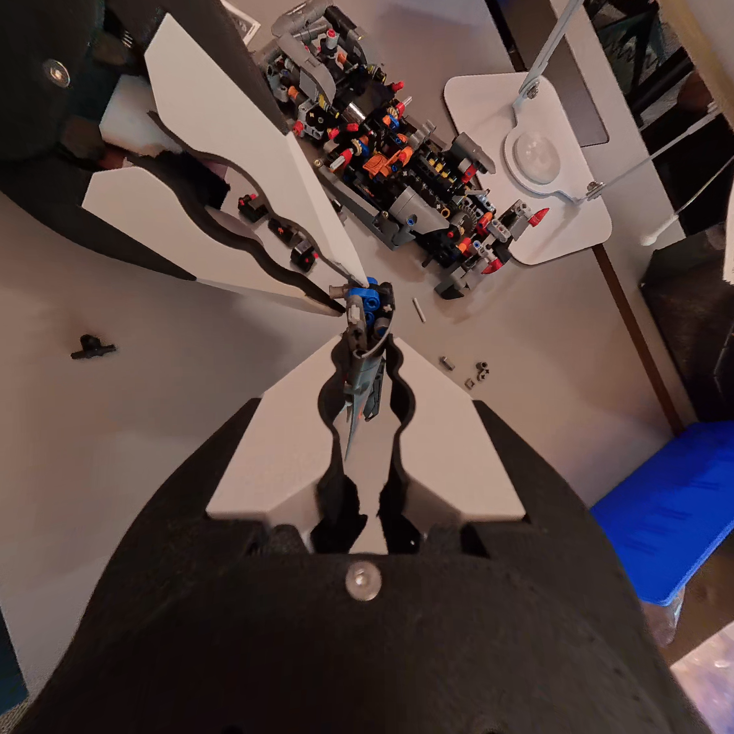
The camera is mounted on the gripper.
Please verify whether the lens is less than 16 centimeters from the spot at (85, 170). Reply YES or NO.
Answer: YES.
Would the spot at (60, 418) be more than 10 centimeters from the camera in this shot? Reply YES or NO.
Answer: YES.
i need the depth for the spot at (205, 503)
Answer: 6.4 centimeters.
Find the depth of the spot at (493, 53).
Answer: 36.9 centimeters.
